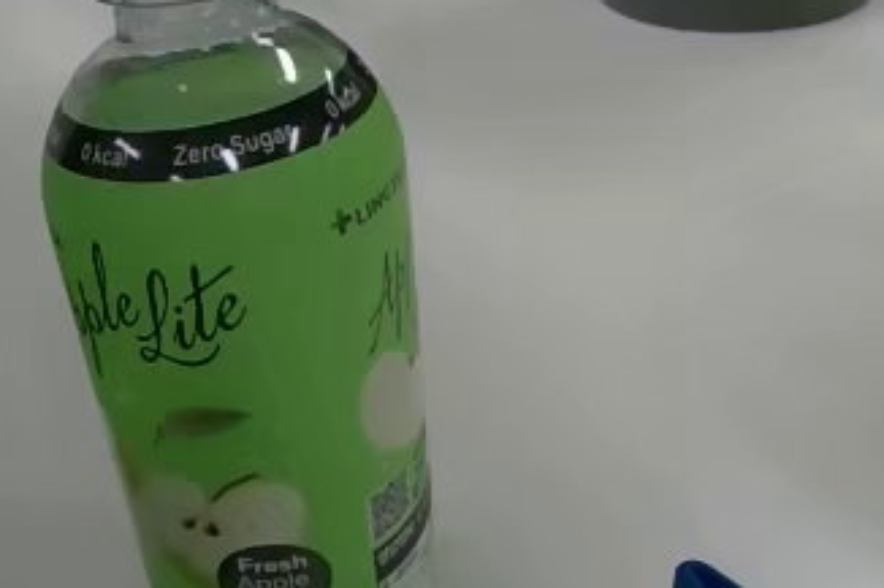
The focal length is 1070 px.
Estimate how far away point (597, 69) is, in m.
0.58
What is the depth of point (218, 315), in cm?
16.6
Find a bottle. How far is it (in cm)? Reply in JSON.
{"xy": [229, 223], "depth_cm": 15.8}
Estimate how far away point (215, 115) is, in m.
0.16
